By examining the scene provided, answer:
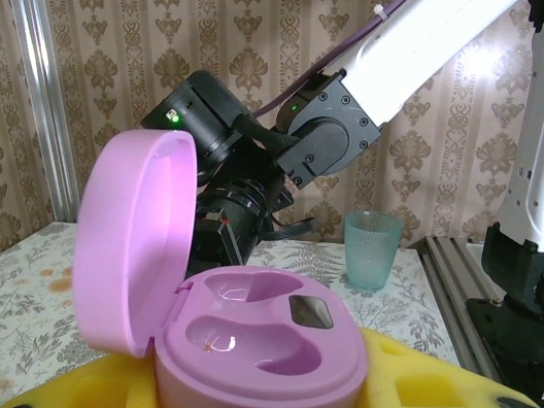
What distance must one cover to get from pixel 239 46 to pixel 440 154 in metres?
0.387

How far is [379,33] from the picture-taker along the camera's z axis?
29.9 centimetres

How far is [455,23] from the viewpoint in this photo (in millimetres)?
297

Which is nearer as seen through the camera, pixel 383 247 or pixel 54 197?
pixel 383 247

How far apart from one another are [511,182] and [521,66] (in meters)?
0.343

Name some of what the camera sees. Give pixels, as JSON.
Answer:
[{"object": "purple charging case", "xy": [262, 364]}]

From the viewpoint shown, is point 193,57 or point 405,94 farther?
point 193,57

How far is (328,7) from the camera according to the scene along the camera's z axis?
0.644m

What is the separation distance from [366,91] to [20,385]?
0.437 m

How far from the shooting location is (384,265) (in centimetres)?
55.3

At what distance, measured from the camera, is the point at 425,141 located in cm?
68.9

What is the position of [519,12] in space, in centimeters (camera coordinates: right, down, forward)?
(36.5, -28.2, 60.7)

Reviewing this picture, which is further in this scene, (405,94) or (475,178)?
(475,178)

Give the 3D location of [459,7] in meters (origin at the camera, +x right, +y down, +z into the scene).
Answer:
(0.134, -0.141, 0.293)

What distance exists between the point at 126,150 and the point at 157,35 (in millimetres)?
720

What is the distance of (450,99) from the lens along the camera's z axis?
2.173ft

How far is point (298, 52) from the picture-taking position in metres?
0.674

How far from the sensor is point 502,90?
2.126 ft
